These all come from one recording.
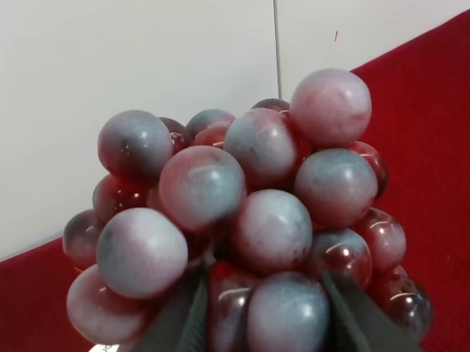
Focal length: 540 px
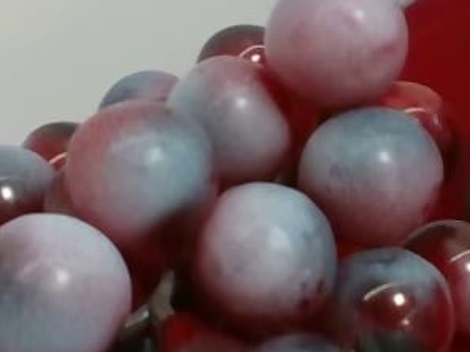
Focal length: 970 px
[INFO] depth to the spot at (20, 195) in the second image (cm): 12.3
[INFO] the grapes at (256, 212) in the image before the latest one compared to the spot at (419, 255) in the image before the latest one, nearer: grapes at (256, 212) in the image before the latest one
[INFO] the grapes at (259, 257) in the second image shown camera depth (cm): 10.7
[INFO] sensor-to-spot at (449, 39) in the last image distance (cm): 47.4
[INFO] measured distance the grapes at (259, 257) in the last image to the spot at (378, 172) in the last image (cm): 1.9
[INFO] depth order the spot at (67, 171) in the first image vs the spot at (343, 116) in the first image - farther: spot at (67, 171) in the first image
